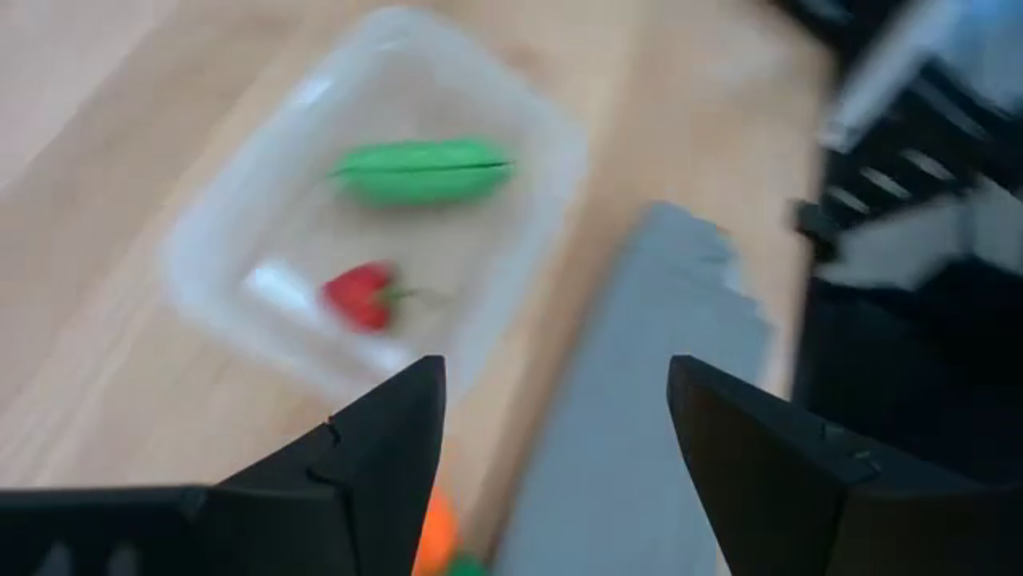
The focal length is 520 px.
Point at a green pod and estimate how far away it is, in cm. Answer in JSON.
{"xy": [449, 170], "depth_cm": 25.9}
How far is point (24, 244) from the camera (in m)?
0.205
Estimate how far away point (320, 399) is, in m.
0.232
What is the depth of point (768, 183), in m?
0.392
